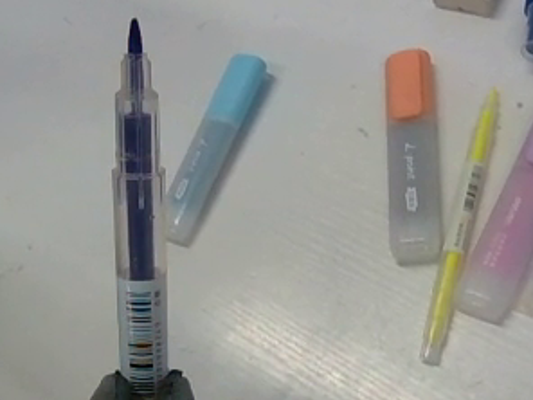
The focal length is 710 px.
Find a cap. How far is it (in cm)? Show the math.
Location: (407, 67)
Edges: (386, 84), (433, 84)
Size in the image = 433 − 386 = 47 px
Real size ≈ 2.3 cm
Depth = focal length × real size / size in the image = 710 × 2.3 / 47 = 34.7 cm
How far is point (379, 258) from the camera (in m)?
0.35
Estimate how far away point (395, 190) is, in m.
0.35
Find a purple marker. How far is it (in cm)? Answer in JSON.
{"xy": [524, 211], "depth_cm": 31.9}
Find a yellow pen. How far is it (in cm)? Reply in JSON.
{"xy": [440, 314], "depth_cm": 32.8}
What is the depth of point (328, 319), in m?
0.35
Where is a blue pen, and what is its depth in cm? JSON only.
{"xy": [141, 229], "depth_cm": 12.9}
